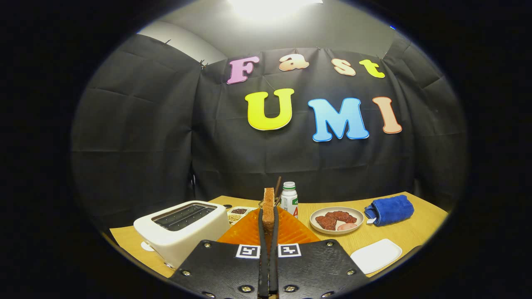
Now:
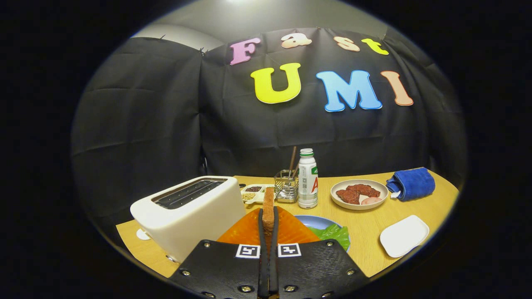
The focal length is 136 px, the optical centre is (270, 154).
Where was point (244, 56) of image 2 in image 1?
[241, 76]
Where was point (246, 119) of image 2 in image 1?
[236, 143]
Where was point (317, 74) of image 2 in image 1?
[309, 102]
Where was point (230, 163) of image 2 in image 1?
[218, 183]
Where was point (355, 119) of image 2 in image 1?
[341, 149]
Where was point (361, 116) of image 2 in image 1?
[347, 146]
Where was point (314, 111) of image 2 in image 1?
[302, 140]
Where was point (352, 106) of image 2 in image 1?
[339, 136]
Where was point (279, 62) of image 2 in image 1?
[274, 86]
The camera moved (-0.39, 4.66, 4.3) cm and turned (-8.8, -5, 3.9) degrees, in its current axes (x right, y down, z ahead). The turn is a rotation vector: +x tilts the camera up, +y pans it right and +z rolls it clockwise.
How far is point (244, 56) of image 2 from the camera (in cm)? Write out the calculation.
In image 1: (241, 76)
Lens distortion: too large to triangulate
Estimated depth ≈ 79.5 cm
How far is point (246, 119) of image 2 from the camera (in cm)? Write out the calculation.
In image 1: (236, 143)
Lens distortion: too large to triangulate
Estimated depth ≈ 80.7 cm
